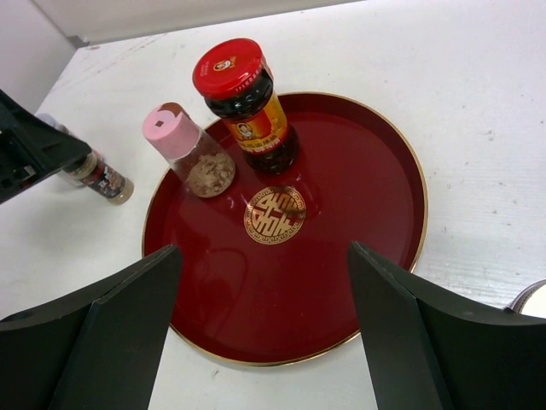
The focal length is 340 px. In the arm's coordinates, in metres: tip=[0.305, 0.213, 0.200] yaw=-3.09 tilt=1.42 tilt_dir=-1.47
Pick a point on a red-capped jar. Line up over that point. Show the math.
Red-capped jar: at (243, 98)
Going straight down, the gripper lands at: (337, 328)
Gap right in the picture ≈ -0.038 m
Gap up in the picture ≈ 0.165 m
Picture right, in the arm's axes = (cos(yaw), sin(yaw)) = (cos(-3.09), sin(-3.09)) = (-0.999, -0.052)
Picture up, in the arm's axes = (-sin(yaw), cos(yaw)) = (0.052, -0.999)
Move = gap right * picture right + gap up * picture up = -0.038 * (-0.999, -0.052) + 0.165 * (0.052, -0.999) = (0.047, -0.163) m
Target = tip + move = (0.305, 0.213) + (0.047, -0.163) = (0.352, 0.050) m
Length of the move = sqrt(0.047^2 + (-0.163)^2) = 0.170 m
Lined up to begin with (within 0.02 m)? 0.170 >= 0.02, so no
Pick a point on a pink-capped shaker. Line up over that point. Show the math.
Pink-capped shaker: at (183, 145)
Going straight down, the gripper lands at: (337, 328)
Gap right in the picture ≈ -0.116 m
Gap up in the picture ≈ 0.164 m
Picture right, in the arm's axes = (cos(yaw), sin(yaw)) = (cos(-3.09), sin(-3.09)) = (-0.999, -0.052)
Picture up, in the arm's axes = (-sin(yaw), cos(yaw)) = (0.052, -0.999)
Move = gap right * picture right + gap up * picture up = -0.116 * (-0.999, -0.052) + 0.164 * (0.052, -0.999) = (0.124, -0.158) m
Target = tip + move = (0.305, 0.213) + (0.124, -0.158) = (0.429, 0.055) m
Length of the move = sqrt(0.124^2 + (-0.158)^2) = 0.201 m
Lined up to begin with (within 0.02 m)? 0.201 >= 0.02, so no
